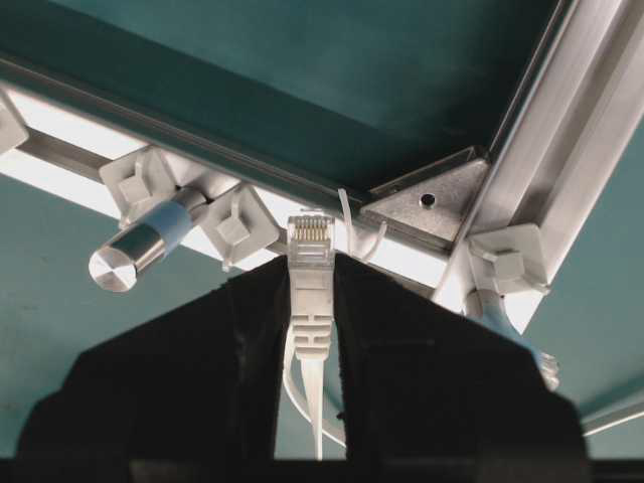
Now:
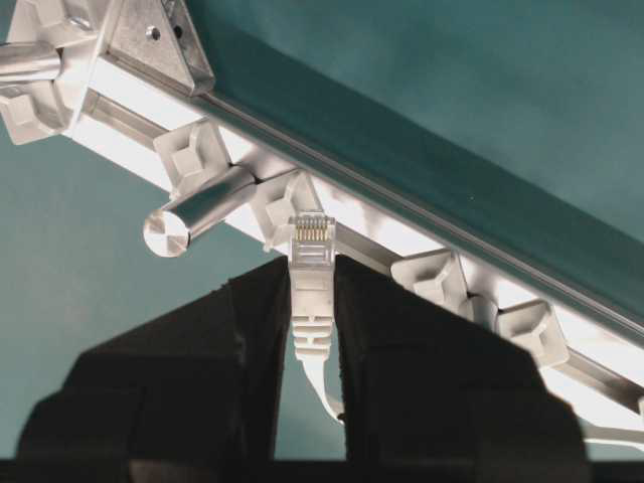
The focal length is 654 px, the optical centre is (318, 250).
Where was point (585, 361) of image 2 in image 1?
[57, 141]
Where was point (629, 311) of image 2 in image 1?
[128, 102]
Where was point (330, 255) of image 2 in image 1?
moved
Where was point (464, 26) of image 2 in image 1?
out of view
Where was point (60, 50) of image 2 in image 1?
out of view
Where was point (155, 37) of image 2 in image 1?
out of view
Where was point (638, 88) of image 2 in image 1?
out of view
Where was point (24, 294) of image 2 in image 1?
out of view
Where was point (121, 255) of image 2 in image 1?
out of view
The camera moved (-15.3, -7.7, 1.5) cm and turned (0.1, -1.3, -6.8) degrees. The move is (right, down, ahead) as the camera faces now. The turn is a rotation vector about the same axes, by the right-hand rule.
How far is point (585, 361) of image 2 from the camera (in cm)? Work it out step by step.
In image 1: (57, 141)
Lens distortion: small
Without the rotation = (57, 141) rotated by (-0.1, 1.3, 6.8) degrees = (89, 114)
Disparity in x = 89 - 585 = -496 px
Pixels from centre = 89 - 318 = -229 px
Depth = (focal length * move right - pixels from centre * move ahead) / disparity = (654 * (-15.3) - (-229) * 1.5) / (-496) = (-10006.2 - (-343.5)) / (-496) = -9662.7 / (-496) = 19.5 cm
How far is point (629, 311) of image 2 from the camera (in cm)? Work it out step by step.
In image 1: (128, 102)
Lens distortion: small
Without the rotation = (128, 102) rotated by (-0.1, 1.3, 6.8) degrees = (163, 84)
Disparity in x = 163 - 629 = -466 px
Pixels from centre = 163 - 318 = -155 px
Depth = (focal length * move right - pixels from centre * move ahead) / disparity = (654 * (-15.3) - (-155) * 1.5) / (-466) = (-10006.2 - (-232.5)) / (-466) = -9773.7 / (-466) = 21.0 cm
